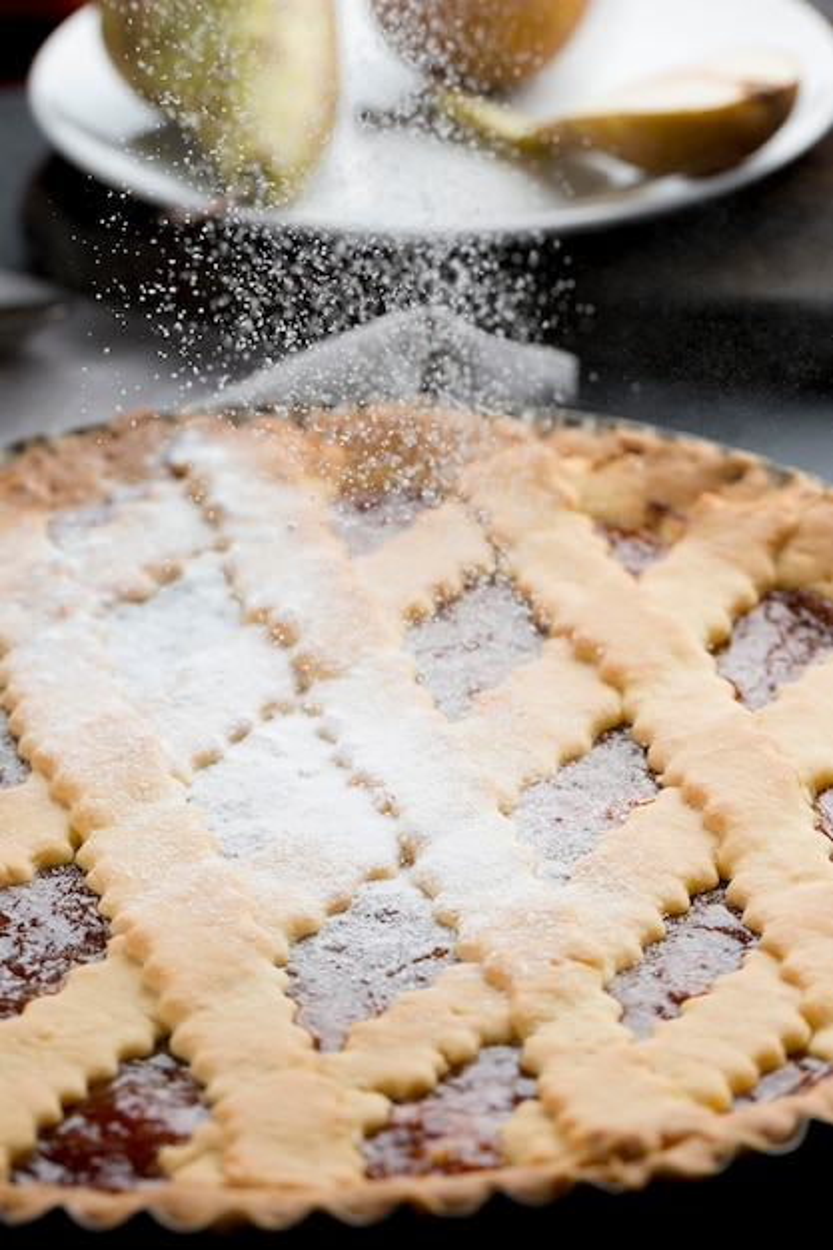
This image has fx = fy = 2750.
Question: How far does the pear near (654, 114) extend at its longest (inches)?
Answer: 3.5 in

Question: How far from the camera would you say the pear near (654, 114) is (inches)?
Answer: 29.3 in

